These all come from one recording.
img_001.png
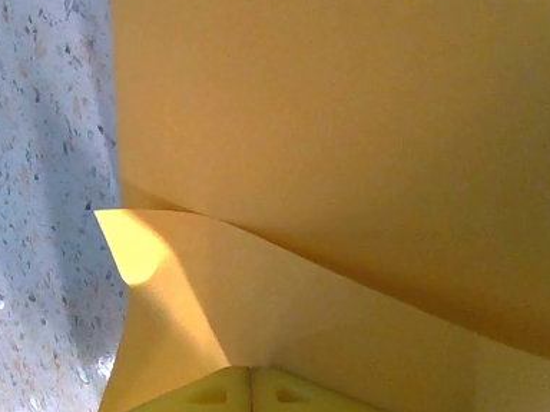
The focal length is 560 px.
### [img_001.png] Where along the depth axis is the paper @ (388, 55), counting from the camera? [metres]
Approximately 0.069m.

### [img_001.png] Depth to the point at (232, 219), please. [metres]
Approximately 0.095m.

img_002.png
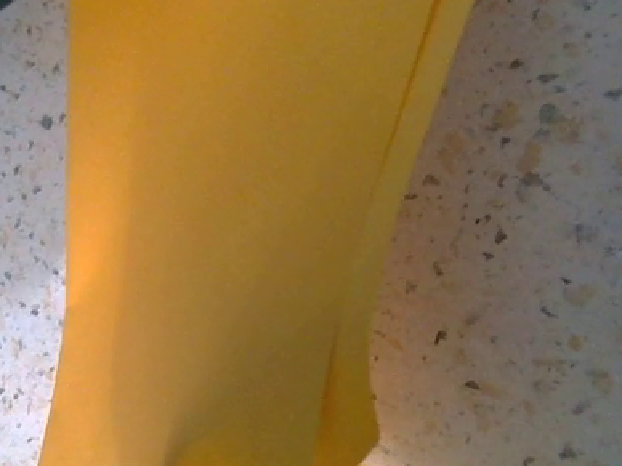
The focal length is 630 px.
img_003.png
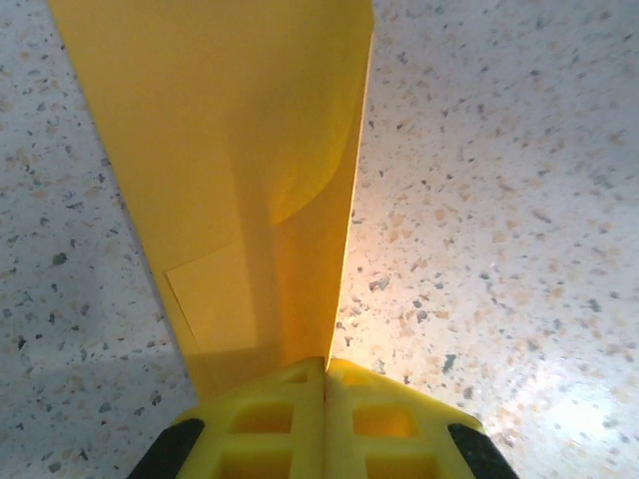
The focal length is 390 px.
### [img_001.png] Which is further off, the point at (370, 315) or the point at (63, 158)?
I'd go with the point at (63, 158).

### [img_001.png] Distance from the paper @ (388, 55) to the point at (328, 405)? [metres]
Estimated: 0.046m.

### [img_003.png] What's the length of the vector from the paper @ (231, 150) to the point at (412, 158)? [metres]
About 0.056m.

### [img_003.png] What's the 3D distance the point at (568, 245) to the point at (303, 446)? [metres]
0.104m

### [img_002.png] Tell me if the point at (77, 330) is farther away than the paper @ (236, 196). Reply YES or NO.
YES

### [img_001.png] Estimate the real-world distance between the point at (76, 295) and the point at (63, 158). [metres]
Around 0.035m.

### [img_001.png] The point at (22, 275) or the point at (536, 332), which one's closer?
It's the point at (536, 332).

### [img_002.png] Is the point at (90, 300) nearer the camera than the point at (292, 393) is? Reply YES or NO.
NO

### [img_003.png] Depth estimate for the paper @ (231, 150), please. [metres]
Roughly 0.117m.

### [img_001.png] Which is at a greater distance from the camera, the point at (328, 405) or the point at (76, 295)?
The point at (76, 295) is further away.

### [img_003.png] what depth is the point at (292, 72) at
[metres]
Looks like 0.125m.

